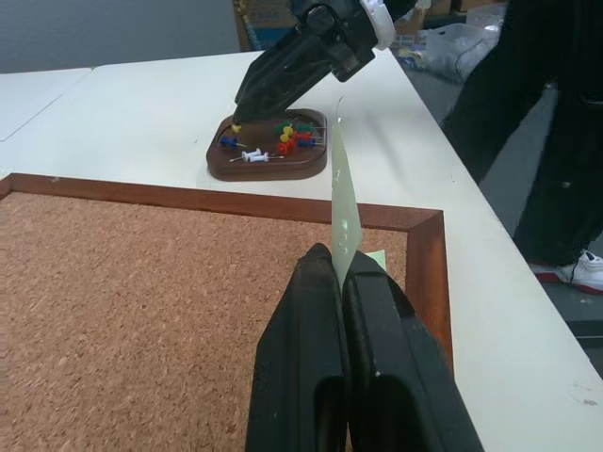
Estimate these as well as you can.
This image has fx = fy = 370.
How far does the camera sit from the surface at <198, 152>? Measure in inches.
11.7 in
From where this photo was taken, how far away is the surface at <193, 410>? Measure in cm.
12.9 cm
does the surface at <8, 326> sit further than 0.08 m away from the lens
yes
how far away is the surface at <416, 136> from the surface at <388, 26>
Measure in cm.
8.8 cm
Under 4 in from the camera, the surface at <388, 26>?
no
